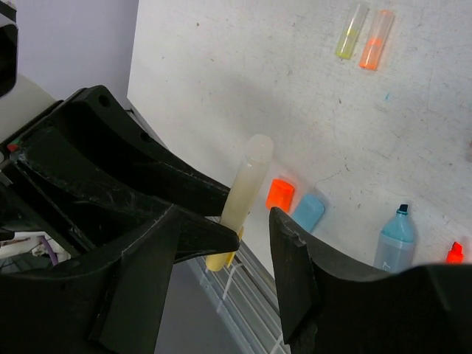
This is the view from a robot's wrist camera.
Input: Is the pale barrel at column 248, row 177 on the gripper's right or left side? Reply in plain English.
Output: Relative to my fingers, the pale barrel at column 248, row 177 is on my right.
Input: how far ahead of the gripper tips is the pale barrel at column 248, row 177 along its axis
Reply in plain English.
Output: The axial distance from the jaws to the pale barrel at column 248, row 177 is 17 mm.
